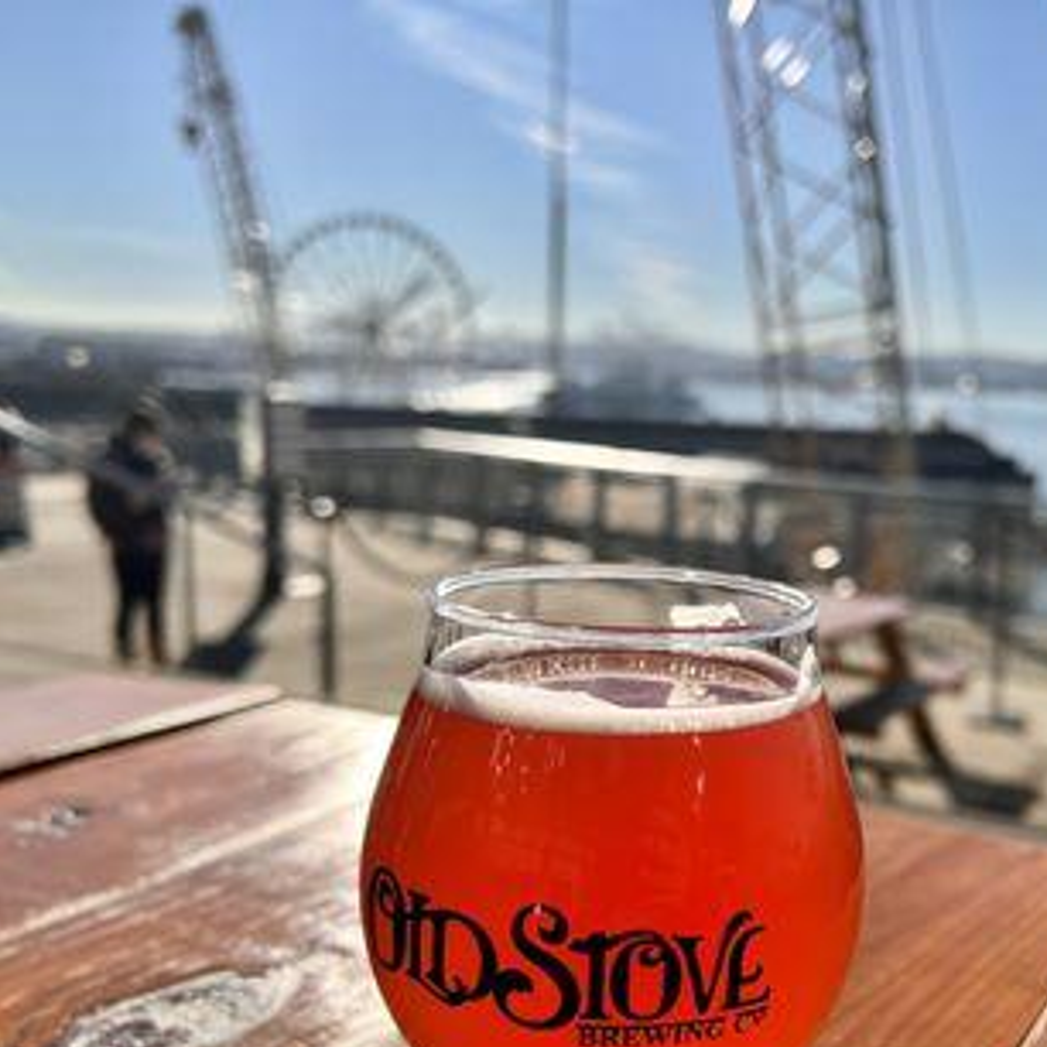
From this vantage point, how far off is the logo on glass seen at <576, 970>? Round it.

Approximately 33 cm.

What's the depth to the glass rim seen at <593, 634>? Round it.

It's 34 cm away.

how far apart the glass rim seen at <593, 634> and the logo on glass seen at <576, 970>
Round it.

~6 cm

